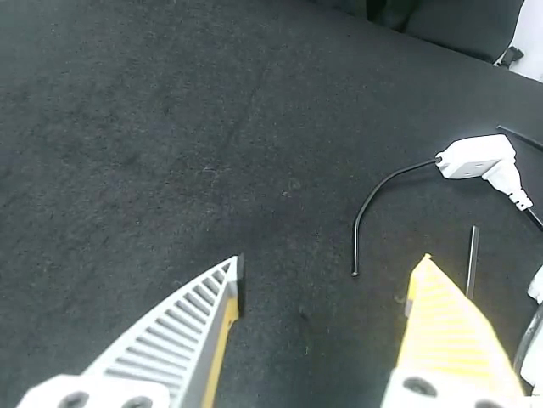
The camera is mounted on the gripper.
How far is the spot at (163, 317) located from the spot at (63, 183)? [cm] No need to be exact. 17
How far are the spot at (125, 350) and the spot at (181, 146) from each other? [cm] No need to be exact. 19
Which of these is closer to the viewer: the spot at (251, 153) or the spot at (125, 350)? spot at (125, 350)
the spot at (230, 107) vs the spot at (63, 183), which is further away spot at (230, 107)
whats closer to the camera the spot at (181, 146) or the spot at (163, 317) spot at (163, 317)
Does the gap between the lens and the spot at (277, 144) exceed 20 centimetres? Yep.
